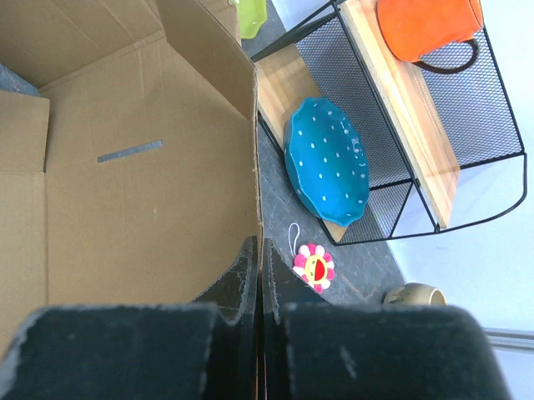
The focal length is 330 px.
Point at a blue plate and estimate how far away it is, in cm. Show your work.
Location: (327, 167)
Edge pixels: (305, 100), (347, 225)
Size in pixels = √((347 - 305)² + (225 - 100)²) = 132 px
Actual size ≈ 19.1 cm
Distance from the camera = focal length · actual size / size in pixels = 330 · 19.1 / 132 = 47.8 cm
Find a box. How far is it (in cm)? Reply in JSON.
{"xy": [112, 220], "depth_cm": 20.7}
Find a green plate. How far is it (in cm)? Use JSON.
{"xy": [253, 22], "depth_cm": 45.1}
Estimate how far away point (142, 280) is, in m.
0.194
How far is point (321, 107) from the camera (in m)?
0.505
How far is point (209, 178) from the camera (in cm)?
17.8
